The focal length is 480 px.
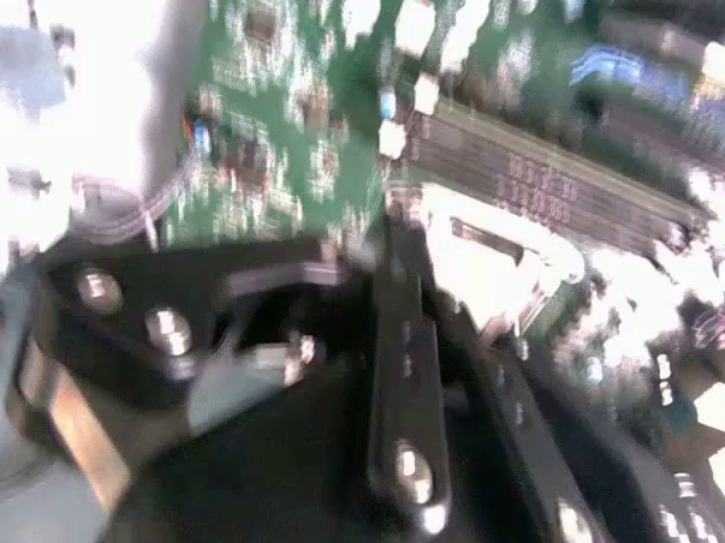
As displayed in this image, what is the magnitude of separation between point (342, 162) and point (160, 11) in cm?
8.7

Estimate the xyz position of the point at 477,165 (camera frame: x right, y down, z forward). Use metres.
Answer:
(0.048, -0.044, 0.197)

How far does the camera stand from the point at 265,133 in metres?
0.20

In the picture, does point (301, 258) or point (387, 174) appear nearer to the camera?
point (301, 258)

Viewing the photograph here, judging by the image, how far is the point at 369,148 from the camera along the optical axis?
196 mm

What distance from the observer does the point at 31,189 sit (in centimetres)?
21.8

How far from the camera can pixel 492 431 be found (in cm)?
8.0

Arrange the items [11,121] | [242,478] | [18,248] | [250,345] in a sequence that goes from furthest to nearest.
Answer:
[18,248]
[11,121]
[250,345]
[242,478]

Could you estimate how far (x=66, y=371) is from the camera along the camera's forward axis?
0.230ft

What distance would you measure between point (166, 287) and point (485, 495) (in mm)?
61

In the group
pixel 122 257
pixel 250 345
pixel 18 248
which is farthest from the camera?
pixel 18 248

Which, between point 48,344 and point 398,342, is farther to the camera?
point 398,342

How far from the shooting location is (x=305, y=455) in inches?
2.65

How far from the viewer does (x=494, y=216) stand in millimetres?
209

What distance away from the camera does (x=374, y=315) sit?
9.8 cm

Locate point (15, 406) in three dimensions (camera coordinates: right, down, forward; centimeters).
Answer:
(-5.9, 2.3, 8.0)

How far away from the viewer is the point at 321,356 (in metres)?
0.11

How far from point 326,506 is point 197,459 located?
0.02 m

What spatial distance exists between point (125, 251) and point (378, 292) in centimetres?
5.1

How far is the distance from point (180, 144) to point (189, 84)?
2.6cm

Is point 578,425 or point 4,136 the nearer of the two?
point 578,425

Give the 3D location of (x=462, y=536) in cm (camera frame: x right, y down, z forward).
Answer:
(1.4, 3.6, 6.5)
